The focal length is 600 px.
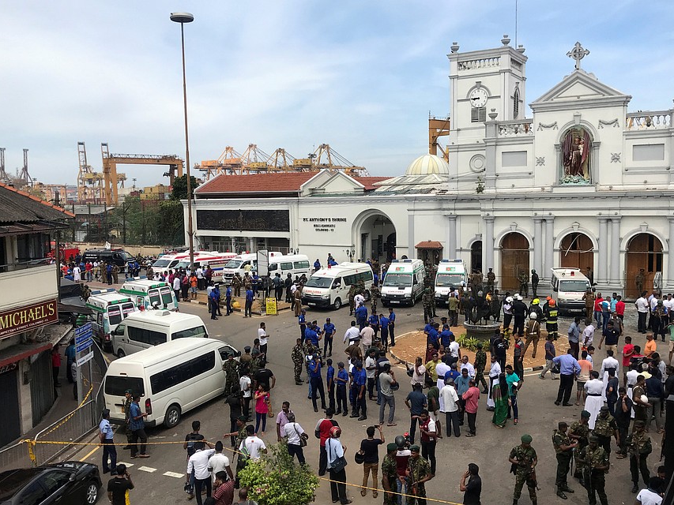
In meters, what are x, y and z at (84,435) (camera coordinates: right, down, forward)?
(-6.33, 4.60, 15.10)

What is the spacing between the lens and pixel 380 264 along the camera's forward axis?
4085cm

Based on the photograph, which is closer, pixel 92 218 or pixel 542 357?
pixel 542 357

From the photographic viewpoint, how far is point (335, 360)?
20335mm

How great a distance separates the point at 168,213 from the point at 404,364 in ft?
149

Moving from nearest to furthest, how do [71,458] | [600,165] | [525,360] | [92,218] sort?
[71,458] < [525,360] < [600,165] < [92,218]

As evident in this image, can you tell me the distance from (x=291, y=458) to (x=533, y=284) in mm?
22415

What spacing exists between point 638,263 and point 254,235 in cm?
2705

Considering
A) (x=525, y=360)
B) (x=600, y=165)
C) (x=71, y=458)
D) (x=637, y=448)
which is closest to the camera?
(x=637, y=448)

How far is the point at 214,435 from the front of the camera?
48.5 feet

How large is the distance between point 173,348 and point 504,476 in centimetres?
909

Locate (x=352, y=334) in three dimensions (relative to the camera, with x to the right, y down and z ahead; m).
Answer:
(0.46, 2.54, 18.35)

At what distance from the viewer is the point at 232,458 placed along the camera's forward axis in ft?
43.1

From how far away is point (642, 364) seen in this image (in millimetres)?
14758

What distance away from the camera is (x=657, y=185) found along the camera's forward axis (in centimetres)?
3036

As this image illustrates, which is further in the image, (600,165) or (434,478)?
(600,165)

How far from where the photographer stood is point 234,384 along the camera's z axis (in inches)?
607

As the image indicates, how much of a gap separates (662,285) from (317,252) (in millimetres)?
22466

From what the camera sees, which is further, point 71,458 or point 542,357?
point 542,357

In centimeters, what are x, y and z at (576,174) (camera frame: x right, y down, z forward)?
(1303, -424, 3217)

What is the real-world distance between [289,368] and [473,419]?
7.93 meters

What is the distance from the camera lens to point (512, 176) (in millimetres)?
34111

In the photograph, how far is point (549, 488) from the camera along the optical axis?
36.9 ft
